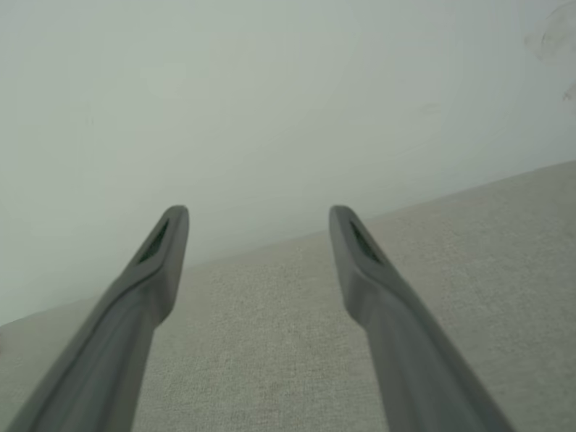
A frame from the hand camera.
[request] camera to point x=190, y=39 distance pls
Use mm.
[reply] Around 528 mm.
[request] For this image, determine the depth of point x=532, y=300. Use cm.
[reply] Around 27.9 cm.
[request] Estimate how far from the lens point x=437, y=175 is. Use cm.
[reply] Around 61.2 cm.
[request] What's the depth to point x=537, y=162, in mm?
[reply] Around 593 mm.
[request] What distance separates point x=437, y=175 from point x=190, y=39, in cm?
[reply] Around 46.0 cm.
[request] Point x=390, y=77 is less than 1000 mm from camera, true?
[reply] Yep.
